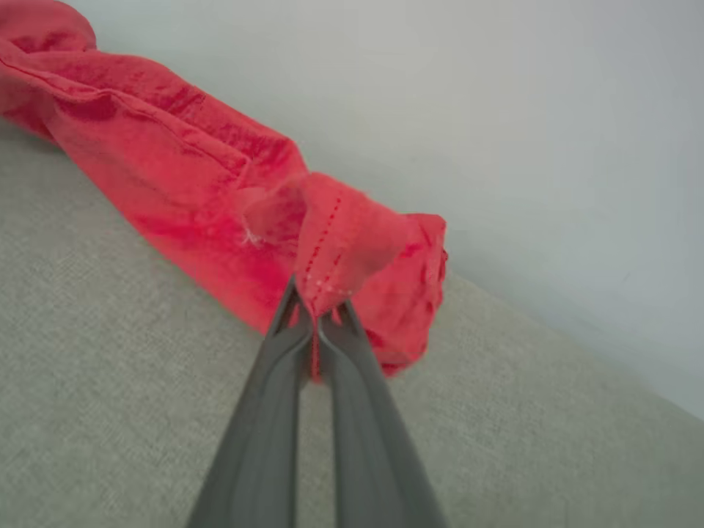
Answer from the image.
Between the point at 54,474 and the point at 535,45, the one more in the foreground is the point at 54,474.
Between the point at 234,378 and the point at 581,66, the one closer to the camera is the point at 234,378.
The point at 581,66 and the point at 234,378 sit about 12.3 in from each other.
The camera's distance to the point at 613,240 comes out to 13.6 in.
